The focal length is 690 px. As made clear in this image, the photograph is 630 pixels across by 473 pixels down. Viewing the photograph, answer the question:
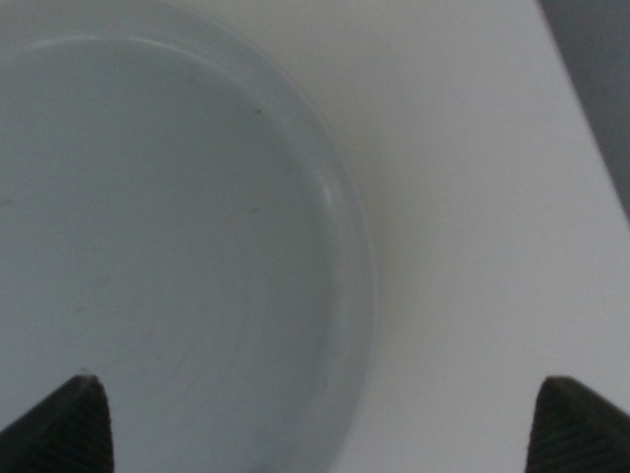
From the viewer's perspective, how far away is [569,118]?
0.209 metres

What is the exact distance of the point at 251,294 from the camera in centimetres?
21.4

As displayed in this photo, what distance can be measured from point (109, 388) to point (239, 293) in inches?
2.07

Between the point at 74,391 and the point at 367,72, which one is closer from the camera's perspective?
the point at 74,391

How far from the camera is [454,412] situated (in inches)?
8.44

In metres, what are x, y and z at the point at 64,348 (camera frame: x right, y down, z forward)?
(-0.080, 0.036, 0.219)

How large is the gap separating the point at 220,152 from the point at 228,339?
58mm

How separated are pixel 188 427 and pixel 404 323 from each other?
7.5 centimetres

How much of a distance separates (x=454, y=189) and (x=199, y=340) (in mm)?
91

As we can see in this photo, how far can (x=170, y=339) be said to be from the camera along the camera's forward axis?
0.216m

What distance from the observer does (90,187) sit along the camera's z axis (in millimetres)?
217

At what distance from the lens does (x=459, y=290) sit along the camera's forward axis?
21.2cm

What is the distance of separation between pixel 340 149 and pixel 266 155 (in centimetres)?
2.9

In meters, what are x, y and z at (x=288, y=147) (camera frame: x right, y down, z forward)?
(-0.008, -0.027, 0.208)

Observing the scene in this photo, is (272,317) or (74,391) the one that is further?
(272,317)

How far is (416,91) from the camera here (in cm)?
21.0

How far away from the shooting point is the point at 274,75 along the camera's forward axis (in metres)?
0.196

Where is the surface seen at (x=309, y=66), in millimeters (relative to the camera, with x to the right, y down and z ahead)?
(-2, -52, 212)

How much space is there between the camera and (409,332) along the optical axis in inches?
8.42

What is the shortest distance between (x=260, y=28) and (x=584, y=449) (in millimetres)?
157

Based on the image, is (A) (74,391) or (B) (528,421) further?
(B) (528,421)
